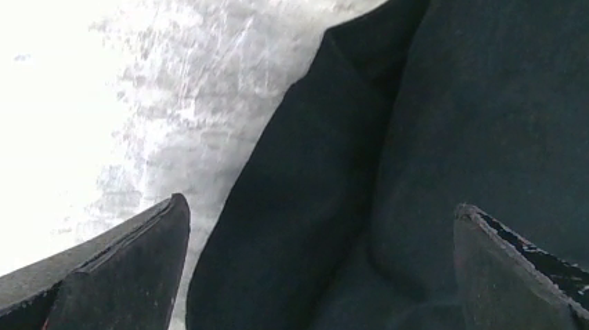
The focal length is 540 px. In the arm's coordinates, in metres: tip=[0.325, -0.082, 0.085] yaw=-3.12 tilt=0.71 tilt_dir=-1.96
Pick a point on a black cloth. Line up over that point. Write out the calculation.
Black cloth: pixel (578, 80)
Spot straight below the gripper: (270, 155)
Error right in the picture ≈ 0.142 m
Error up in the picture ≈ 0.026 m
Picture right, in the arm's axes = (cos(yaw), sin(yaw)) = (cos(-3.12), sin(-3.12)) = (-1.000, -0.022)
Picture up, in the arm's axes = (-sin(yaw), cos(yaw)) = (0.022, -1.000)
Move = error right * picture right + error up * picture up = 0.142 * (-1.000, -0.022) + 0.026 * (0.022, -1.000) = (-0.141, -0.029) m
Goal = tip + move = (0.325, -0.082) + (-0.141, -0.029) = (0.184, -0.111) m
Length of the move = sqrt((-0.141)^2 + (-0.029)^2) = 0.144 m
Lined up before moving (within 0.02 m)? 0.144 >= 0.02, so no
